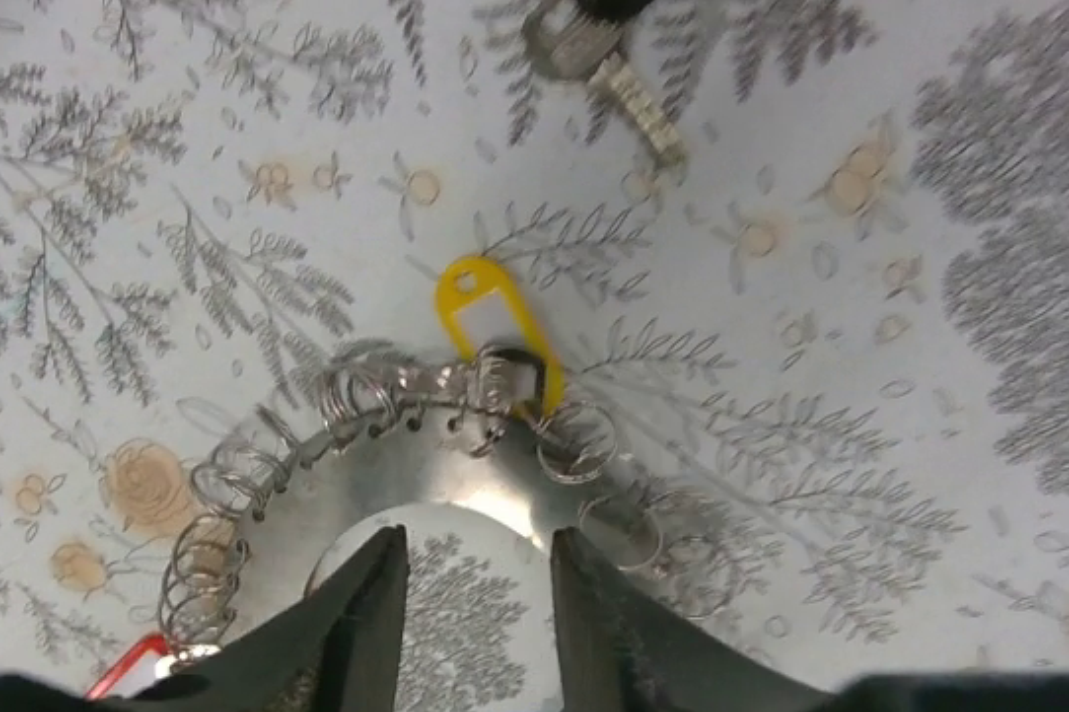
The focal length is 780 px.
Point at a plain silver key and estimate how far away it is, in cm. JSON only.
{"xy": [576, 52], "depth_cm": 19.2}
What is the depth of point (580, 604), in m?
0.12
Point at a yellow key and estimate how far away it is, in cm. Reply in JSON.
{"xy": [480, 304], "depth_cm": 20.8}
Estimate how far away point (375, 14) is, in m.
0.20
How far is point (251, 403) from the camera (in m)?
0.23
